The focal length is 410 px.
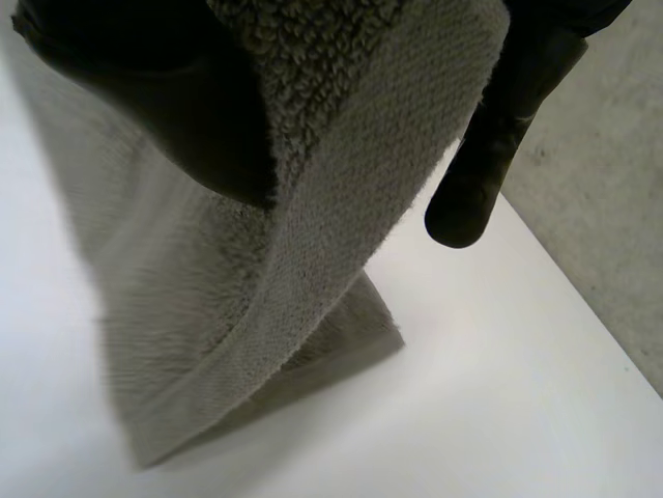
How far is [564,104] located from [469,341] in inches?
13.88

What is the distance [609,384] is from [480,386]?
20.9 centimetres

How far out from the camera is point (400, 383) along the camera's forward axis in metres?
0.35

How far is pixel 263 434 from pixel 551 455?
0.28 meters

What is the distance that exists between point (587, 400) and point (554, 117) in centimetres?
35.7

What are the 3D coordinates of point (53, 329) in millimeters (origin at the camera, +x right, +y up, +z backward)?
(-168, -51, -247)

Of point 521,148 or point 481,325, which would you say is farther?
point 521,148

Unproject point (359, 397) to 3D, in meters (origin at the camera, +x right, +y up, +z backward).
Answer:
(0.026, -0.121, -0.325)

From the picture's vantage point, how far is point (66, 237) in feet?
0.91

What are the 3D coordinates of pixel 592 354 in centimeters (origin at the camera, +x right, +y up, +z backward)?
(32.0, -13.2, -49.0)

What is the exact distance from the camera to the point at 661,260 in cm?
48.7

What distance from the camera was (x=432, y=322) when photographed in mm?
405

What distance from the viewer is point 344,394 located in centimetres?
32.1

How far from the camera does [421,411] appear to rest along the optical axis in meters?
0.34

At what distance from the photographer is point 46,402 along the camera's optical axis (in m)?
0.23

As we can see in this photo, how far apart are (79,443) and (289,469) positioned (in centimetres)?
12.8

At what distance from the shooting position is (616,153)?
50.2 cm

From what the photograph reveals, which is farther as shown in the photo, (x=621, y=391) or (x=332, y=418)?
(x=621, y=391)

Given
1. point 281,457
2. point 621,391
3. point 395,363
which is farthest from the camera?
point 621,391

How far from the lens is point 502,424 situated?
36.9 centimetres

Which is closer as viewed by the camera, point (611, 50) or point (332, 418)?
point (332, 418)

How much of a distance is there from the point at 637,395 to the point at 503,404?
234mm

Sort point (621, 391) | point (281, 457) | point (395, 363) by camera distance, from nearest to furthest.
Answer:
point (281, 457) → point (395, 363) → point (621, 391)
